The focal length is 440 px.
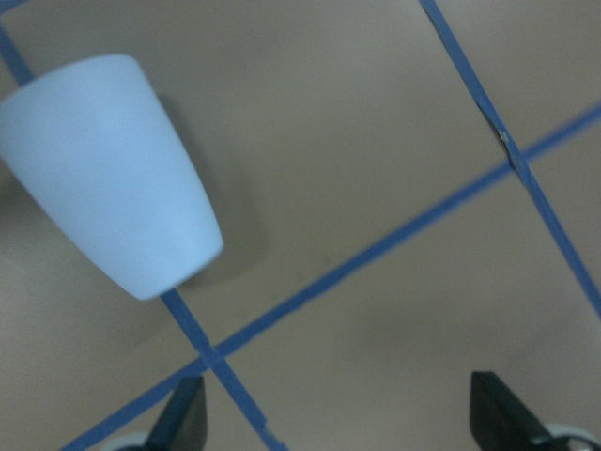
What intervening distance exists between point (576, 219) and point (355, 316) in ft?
0.563

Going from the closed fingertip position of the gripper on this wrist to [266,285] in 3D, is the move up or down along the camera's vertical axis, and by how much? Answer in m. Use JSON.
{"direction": "up", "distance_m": 0.022}

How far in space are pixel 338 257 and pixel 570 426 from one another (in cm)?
20.8

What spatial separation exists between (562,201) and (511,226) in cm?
4.3

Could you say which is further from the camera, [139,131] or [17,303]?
[17,303]

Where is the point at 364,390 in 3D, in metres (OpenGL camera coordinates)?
(0.041, -0.106, -0.282)

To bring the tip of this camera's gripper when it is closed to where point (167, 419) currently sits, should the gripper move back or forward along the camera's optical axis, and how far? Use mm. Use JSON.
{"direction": "back", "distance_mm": 43}

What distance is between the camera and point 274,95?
27.1 cm

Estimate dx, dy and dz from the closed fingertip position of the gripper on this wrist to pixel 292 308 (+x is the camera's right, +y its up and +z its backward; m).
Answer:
(-0.018, 0.007, -0.113)

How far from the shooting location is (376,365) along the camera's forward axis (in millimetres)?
283

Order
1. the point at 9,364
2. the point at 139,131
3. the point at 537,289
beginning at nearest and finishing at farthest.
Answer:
the point at 139,131
the point at 9,364
the point at 537,289

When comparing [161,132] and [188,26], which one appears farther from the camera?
[188,26]

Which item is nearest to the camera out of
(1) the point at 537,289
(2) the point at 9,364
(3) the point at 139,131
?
(3) the point at 139,131

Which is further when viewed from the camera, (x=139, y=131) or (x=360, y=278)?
(x=360, y=278)

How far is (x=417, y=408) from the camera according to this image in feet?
0.944

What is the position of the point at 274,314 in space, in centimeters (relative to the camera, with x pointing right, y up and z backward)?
(-1.7, -5.4, -27.2)

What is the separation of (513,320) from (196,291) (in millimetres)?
213

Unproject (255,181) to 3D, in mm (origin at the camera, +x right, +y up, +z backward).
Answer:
(-28, 28, -270)

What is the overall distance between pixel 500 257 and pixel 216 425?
0.703 feet

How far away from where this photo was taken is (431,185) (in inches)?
11.33

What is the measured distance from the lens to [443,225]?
0.289 metres

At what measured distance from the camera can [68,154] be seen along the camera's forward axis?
18.4cm

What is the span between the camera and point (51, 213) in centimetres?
20.3

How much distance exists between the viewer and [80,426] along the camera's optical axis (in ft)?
0.836

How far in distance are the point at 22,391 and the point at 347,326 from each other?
0.195 metres

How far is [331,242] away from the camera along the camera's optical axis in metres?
0.278

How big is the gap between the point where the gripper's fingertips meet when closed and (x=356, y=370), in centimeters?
12.7
